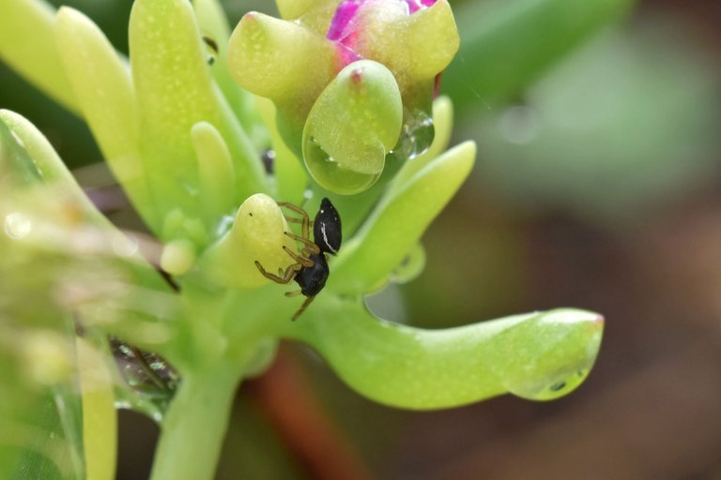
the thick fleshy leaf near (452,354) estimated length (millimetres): 15
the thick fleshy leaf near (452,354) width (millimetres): 4
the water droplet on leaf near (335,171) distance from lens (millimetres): 58
